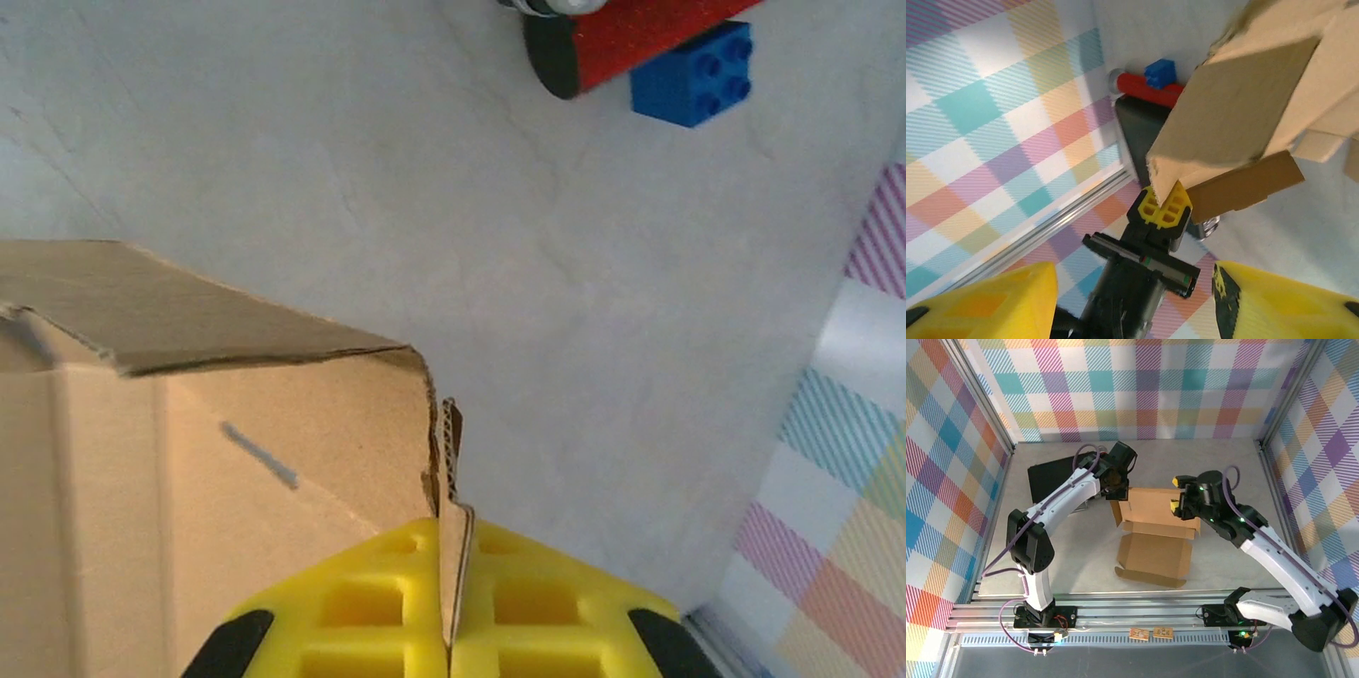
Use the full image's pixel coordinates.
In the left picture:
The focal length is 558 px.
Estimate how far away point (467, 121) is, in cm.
23.4
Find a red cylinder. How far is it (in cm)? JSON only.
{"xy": [638, 36], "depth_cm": 20.4}
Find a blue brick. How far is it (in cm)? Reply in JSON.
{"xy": [694, 70], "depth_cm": 22.2}
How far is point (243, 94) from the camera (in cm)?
19.4
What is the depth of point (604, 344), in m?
0.34
